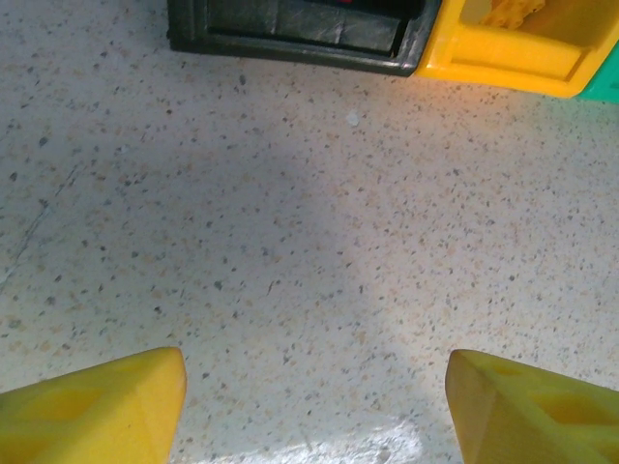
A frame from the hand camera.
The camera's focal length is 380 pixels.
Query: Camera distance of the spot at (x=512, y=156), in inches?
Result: 9.8 inches
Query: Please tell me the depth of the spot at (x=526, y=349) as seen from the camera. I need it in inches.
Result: 8.9 inches
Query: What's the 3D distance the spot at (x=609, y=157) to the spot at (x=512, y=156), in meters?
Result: 0.099 meters
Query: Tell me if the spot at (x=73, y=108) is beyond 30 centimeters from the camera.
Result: no
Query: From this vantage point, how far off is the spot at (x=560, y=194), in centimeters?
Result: 25.8 centimeters
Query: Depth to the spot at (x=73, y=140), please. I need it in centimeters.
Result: 16.4 centimeters
